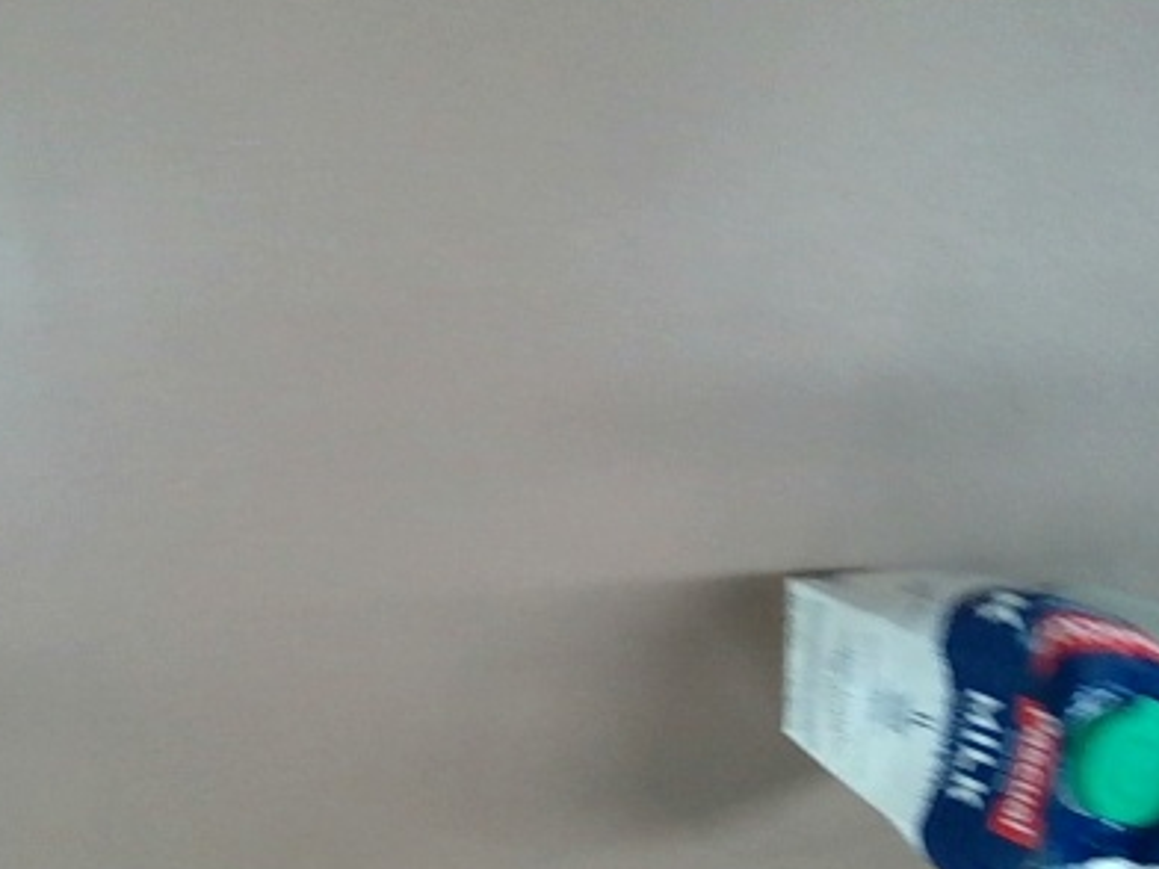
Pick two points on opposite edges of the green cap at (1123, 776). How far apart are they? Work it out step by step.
Physical size ~ 3.6 cm
Endpoints: (1115, 820), (1139, 698)
Apparent size = sqrt((1139 - 1115)**2 + (820 - 698)**2) = 124 px
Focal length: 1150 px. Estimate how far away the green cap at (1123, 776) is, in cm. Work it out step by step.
Distance = focal length * physical size / apparent size = 1150 * 3.6 / 124 = 33.4 cm
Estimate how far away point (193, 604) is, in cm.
48.6
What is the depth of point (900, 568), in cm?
50.3
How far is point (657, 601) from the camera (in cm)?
49.9
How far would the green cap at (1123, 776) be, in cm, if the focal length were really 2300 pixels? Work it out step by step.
Distance = focal length * physical size / apparent size = 2300 * 3.6 / 124 = 66.8 cm
